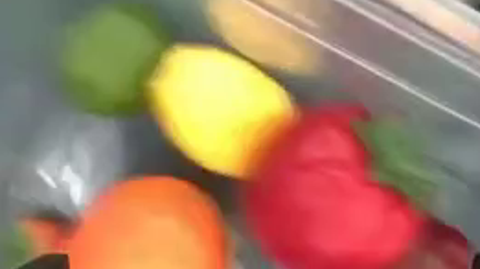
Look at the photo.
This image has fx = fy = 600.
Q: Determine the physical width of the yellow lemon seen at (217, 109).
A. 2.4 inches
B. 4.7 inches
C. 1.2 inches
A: A. 2.4 inches
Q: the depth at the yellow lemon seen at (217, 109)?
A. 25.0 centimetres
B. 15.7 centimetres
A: A. 25.0 centimetres
